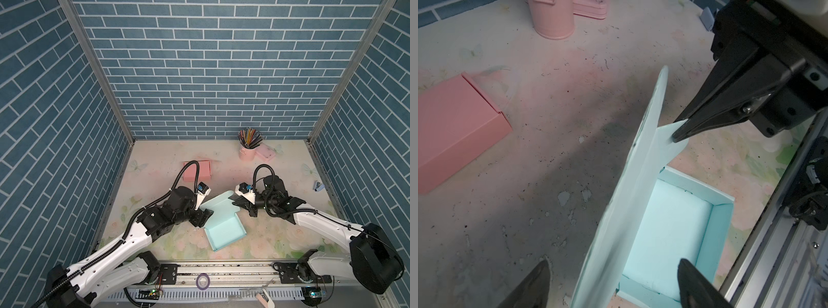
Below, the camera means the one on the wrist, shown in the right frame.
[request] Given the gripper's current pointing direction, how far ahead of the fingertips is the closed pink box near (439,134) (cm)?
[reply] 17.6 centimeters
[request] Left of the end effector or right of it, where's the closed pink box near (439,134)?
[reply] left
